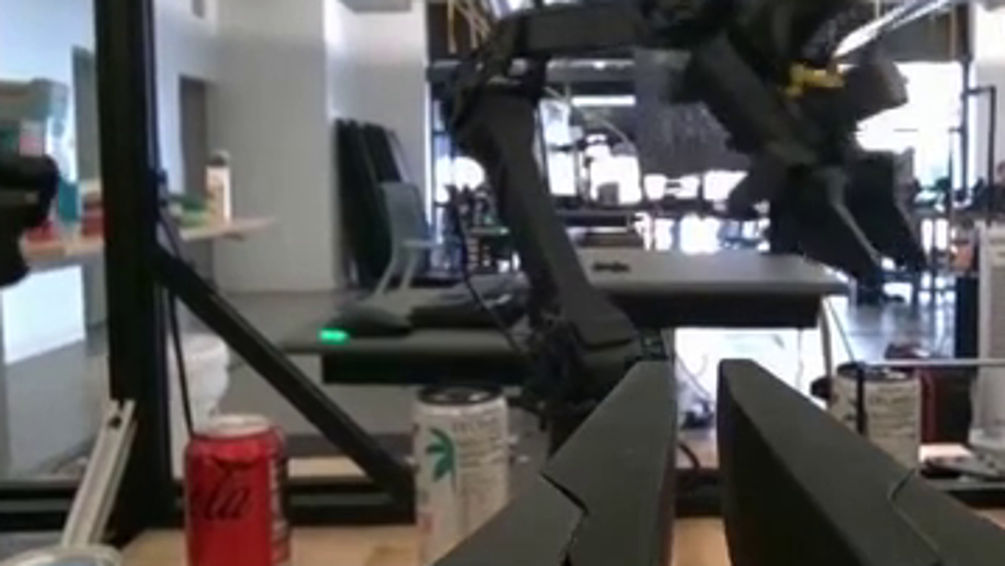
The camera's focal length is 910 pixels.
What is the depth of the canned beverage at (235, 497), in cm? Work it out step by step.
True size: about 6.0 cm
Edge pixels: (186, 497), (281, 497)
Size in pixels = 281 - 186 = 95 px
Distance from the camera = focal length * true size / size in pixels = 910 * 6.0 / 95 = 57.5 cm
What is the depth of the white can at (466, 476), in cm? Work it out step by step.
True size: about 5.6 cm
Edge pixels: (415, 476), (508, 476)
Size in pixels = 508 - 415 = 93 px
Distance from the camera = focal length * true size / size in pixels = 910 * 5.6 / 93 = 54.8 cm
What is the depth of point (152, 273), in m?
0.718
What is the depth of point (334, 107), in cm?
525.2
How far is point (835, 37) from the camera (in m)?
0.590
